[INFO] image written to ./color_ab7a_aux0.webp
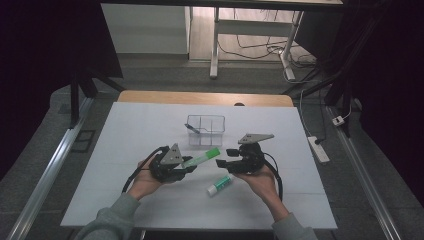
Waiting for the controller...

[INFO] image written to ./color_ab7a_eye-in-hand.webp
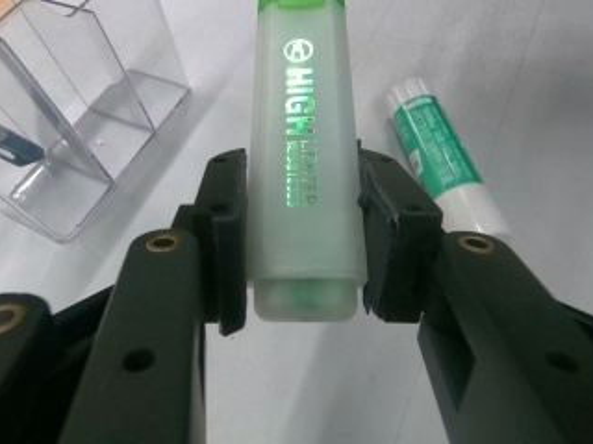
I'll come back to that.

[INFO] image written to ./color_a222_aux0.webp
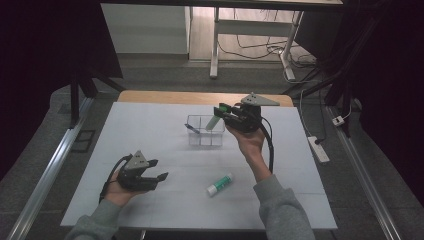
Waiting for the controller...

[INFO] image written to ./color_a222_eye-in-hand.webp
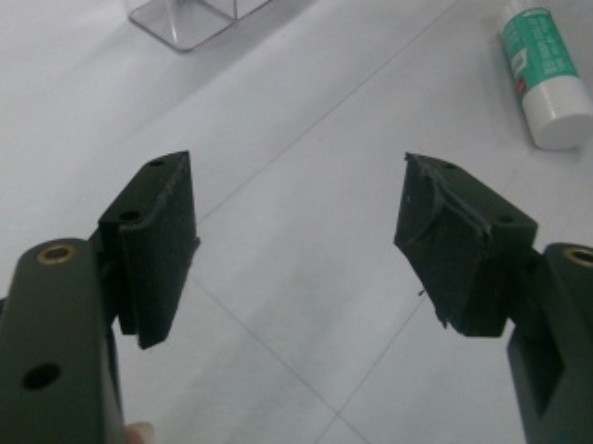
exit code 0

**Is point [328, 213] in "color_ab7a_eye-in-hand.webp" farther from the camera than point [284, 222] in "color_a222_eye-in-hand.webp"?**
no

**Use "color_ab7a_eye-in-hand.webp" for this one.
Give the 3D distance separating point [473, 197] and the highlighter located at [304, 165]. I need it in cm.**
approximately 11.7 cm

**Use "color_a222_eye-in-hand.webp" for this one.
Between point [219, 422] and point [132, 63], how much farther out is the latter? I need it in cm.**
approximately 8.9 cm

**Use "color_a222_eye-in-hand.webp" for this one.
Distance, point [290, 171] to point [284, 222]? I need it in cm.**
approximately 2.9 cm

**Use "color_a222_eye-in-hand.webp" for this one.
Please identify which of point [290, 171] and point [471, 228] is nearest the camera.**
point [471, 228]

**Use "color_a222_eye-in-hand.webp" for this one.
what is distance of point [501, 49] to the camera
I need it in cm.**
approximately 24.8 cm

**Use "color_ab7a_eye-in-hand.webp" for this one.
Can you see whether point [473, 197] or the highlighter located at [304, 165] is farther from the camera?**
point [473, 197]

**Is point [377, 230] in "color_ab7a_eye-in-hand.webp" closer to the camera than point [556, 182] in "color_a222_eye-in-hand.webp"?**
yes

